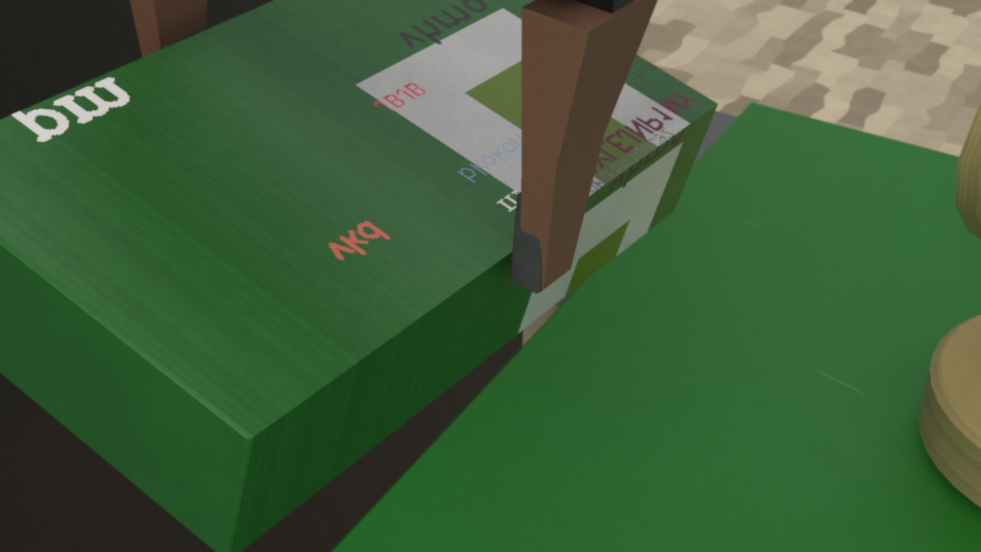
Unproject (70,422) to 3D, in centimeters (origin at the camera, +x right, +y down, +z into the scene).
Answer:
(-8.4, 2.9, 30.3)

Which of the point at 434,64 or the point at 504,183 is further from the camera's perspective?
the point at 434,64

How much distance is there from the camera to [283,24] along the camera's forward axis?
0.37 m

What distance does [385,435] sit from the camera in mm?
324

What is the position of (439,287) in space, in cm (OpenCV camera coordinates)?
(-1.0, 0.2, 30.9)

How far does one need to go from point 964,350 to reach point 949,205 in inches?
7.65

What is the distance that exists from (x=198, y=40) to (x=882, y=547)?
388mm

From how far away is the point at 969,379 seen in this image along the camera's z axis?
65.8cm

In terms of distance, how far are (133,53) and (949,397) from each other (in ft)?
1.25

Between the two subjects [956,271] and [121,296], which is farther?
[956,271]

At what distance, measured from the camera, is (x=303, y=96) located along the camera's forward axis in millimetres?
347

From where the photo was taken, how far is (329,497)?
950 millimetres

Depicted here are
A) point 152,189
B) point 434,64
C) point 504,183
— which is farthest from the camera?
point 434,64

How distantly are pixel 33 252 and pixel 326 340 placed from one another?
0.191 feet

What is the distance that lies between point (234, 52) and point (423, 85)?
4.5cm

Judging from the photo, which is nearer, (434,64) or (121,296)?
(121,296)

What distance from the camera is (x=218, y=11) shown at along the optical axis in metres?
0.70

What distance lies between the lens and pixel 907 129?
2.92 meters

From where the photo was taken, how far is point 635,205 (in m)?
0.38

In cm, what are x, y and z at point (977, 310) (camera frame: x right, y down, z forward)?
(24.5, 1.7, 76.5)

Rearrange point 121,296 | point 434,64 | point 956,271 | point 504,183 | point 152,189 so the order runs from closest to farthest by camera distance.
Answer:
point 121,296
point 152,189
point 504,183
point 434,64
point 956,271

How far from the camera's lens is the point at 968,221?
631 mm

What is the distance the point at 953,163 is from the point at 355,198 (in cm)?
64.4
